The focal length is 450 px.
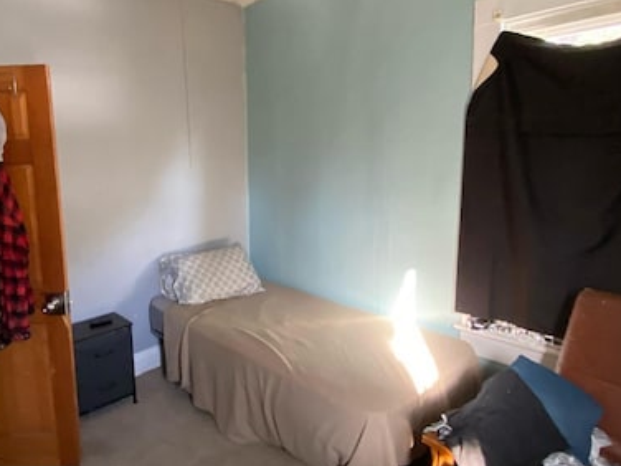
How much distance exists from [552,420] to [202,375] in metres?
1.70

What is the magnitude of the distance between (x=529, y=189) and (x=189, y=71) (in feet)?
7.30

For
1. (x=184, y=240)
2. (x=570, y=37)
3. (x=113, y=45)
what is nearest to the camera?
(x=570, y=37)

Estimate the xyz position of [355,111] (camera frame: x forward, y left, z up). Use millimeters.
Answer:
(2825, -259, 764)

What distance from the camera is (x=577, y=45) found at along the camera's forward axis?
2.06 metres

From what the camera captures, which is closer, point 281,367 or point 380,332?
point 281,367

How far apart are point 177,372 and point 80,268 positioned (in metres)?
0.90

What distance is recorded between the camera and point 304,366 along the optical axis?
220 cm

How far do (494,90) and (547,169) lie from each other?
44 centimetres

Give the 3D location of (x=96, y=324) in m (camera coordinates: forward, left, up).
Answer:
(2.57, 1.31, -0.56)

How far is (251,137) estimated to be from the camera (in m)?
3.46

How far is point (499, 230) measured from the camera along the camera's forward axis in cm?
234

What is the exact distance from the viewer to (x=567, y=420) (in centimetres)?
170

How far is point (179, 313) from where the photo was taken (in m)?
2.77

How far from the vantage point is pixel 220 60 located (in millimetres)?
3204

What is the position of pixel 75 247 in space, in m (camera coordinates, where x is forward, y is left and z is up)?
(2.58, 1.47, -0.09)

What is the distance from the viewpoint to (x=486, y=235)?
2.39 metres

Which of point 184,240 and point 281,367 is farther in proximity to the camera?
point 184,240

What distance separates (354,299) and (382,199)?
2.35 ft

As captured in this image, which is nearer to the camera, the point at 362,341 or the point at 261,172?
the point at 362,341

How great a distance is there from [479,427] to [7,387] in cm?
201

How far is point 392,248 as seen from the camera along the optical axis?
2.80 metres

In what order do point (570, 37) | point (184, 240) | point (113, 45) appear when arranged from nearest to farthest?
1. point (570, 37)
2. point (113, 45)
3. point (184, 240)
